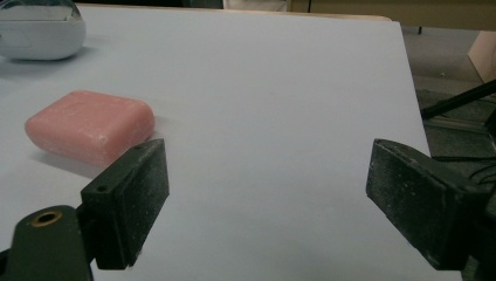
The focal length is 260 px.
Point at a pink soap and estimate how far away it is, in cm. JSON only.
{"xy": [88, 127], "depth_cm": 16.5}
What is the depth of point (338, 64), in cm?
26.1
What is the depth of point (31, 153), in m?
0.19
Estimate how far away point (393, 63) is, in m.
0.26
